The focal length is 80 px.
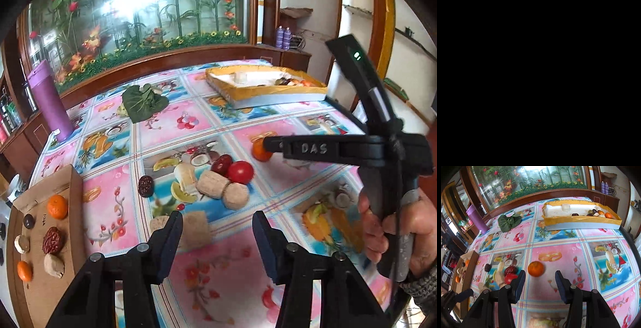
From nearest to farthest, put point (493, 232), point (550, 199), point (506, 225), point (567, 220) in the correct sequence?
1. point (567, 220)
2. point (506, 225)
3. point (493, 232)
4. point (550, 199)

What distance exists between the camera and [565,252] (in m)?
0.171

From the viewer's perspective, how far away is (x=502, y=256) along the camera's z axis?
0.217m

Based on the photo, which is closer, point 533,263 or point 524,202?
point 533,263

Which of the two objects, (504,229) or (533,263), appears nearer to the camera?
(533,263)

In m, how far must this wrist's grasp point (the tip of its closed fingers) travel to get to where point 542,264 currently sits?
0.022

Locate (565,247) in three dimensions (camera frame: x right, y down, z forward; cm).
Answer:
(6.3, -1.2, 18.0)

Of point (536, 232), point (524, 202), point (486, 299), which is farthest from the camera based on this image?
point (524, 202)

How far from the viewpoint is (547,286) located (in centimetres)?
13.7

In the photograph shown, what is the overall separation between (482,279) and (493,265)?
0.211 ft

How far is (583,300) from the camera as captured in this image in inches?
2.42

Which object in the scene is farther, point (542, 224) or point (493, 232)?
point (493, 232)

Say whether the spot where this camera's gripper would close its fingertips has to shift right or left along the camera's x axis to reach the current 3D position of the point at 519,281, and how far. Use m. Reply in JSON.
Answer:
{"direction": "left", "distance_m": 0.026}

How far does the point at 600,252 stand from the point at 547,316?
180mm

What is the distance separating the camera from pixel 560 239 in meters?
0.198

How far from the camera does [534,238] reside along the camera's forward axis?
0.737 ft

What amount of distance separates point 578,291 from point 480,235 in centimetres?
59.8

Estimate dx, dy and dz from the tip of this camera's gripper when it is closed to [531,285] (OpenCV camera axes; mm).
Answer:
(-18, 32, 16)

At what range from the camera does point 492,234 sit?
1.106 ft

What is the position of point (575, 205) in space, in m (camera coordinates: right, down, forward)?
(0.164, -0.220, 0.280)

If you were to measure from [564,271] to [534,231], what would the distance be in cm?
16.0

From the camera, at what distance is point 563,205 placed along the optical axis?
0.271 m

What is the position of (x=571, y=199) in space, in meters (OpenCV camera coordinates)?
(0.179, -0.298, 0.328)

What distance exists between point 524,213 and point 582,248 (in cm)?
33.3

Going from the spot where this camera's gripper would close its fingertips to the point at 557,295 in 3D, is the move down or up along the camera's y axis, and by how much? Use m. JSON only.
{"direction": "down", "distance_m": 0.043}

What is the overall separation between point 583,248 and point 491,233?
0.432 m

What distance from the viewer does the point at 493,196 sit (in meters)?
0.891
